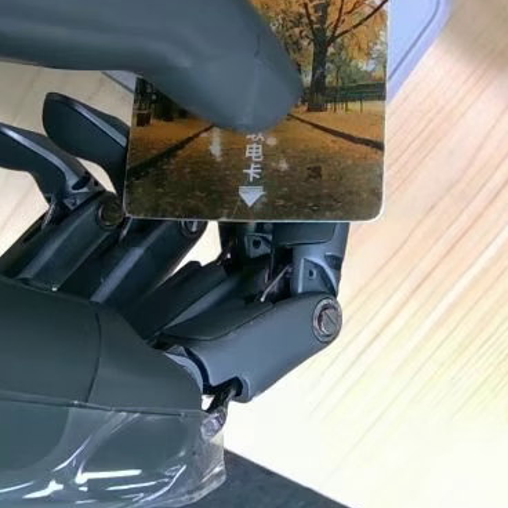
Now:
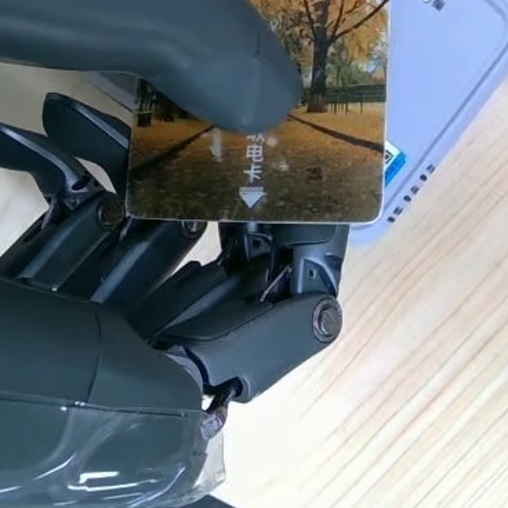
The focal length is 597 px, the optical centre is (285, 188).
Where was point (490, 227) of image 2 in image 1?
[424, 174]
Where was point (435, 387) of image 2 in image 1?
[382, 319]
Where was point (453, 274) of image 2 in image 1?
[393, 216]
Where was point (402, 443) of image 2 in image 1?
[354, 372]
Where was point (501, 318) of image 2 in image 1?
[437, 255]
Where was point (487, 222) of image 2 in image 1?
[422, 170]
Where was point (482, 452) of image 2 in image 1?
[425, 377]
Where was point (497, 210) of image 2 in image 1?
[430, 159]
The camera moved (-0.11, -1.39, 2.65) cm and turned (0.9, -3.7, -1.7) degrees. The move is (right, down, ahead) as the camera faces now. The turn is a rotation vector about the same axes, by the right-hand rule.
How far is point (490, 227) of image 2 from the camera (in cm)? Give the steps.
In image 1: (424, 174)
Lens distortion: small
Without the rotation = (424, 174) rotated by (-0.9, 3.7, 1.7) degrees = (466, 188)
Shift in y = 188 - 227 = -39 px
Pixels from centre = 188 - 188 = 0 px
Depth = (focal length · move down - pixels from centre · move ahead) / shift = (597 · (-1.39) - 0 · 2.65) / (-39) = (-829.83 - 0) / (-39) = -829.83 / (-39) = 21.3 cm
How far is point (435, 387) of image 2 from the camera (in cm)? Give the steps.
In image 1: (382, 319)
Lens distortion: small
Without the rotation = (382, 319) rotated by (-0.9, 3.7, 1.7) degrees = (418, 334)
Shift in y = 334 - 387 = -53 px
Pixels from centre = 334 - 188 = 146 px
Depth = (focal length · move down - pixels from centre · move ahead) / shift = (597 · (-1.39) - 146 · 2.65) / (-53) = (-829.83 - 386.9) / (-53) = -1216.73 / (-53) = 23.0 cm
